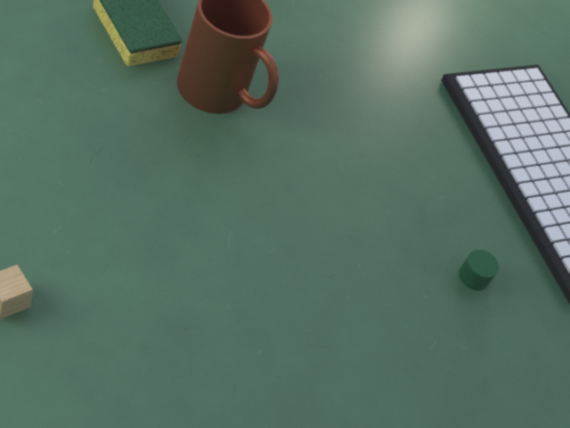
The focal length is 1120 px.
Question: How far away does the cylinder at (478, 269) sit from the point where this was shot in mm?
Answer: 1063

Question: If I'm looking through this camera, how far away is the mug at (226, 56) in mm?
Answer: 1063

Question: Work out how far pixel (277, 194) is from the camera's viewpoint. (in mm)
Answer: 1084

